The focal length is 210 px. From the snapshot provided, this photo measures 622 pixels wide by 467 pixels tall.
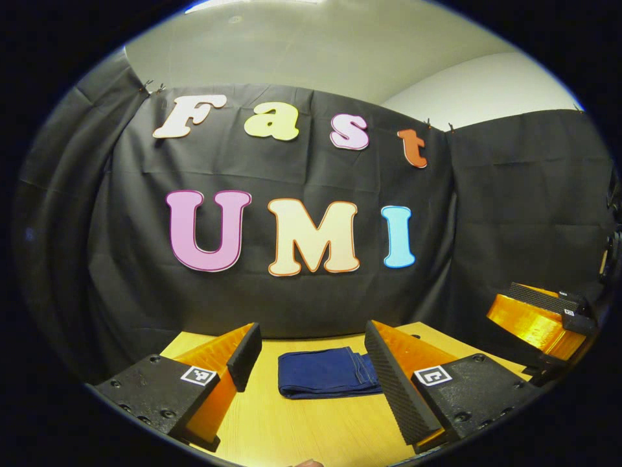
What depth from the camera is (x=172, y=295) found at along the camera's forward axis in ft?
2.08

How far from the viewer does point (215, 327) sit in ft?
2.23

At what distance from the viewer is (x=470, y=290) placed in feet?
2.78

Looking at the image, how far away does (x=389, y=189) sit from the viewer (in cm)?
92.0

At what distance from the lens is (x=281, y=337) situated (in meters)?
0.73

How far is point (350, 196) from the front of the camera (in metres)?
0.85

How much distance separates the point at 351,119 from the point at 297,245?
0.79 meters

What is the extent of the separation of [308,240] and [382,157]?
0.62 meters

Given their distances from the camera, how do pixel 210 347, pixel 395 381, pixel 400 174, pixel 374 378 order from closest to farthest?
pixel 395 381 < pixel 210 347 < pixel 374 378 < pixel 400 174

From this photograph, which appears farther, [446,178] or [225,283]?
[446,178]

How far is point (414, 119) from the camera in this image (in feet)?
3.55

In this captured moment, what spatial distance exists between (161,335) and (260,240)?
0.66 meters

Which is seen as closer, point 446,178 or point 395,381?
point 395,381

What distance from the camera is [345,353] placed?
52.7cm

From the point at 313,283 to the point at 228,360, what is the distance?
0.70 meters

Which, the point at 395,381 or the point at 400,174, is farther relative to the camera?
the point at 400,174

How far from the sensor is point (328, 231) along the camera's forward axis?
792mm

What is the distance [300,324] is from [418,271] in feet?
2.13

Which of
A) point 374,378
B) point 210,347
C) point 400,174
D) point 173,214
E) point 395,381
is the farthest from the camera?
point 400,174

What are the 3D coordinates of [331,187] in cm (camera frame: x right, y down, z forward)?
(8.3, -21.3, 82.8)

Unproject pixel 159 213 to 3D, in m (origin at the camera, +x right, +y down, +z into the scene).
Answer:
(-0.580, -0.090, 0.635)

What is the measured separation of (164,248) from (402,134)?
1.34 m

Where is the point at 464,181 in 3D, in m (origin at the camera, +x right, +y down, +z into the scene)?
(0.960, -0.378, 1.002)
